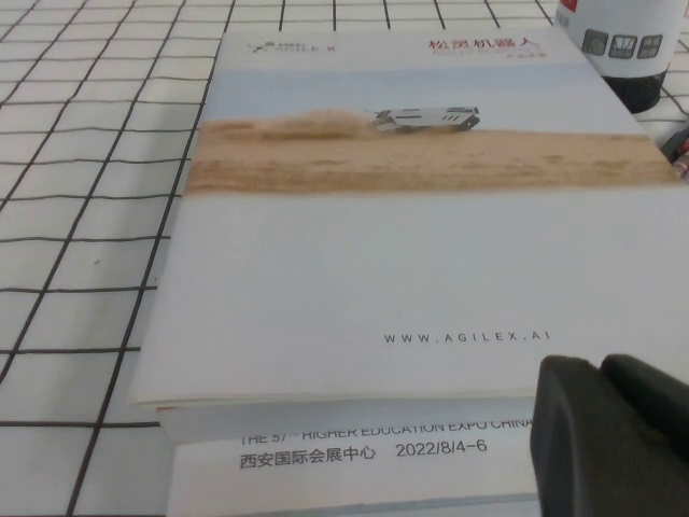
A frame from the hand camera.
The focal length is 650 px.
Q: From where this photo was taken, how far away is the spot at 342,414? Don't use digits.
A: Two hundred one millimetres.
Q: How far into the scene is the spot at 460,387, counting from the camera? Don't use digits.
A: One hundred ninety-eight millimetres.
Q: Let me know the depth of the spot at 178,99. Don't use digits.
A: Four hundred seventy-five millimetres.
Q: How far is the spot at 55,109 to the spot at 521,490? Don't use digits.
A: Four hundred fourteen millimetres.
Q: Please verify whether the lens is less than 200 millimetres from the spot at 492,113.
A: No.
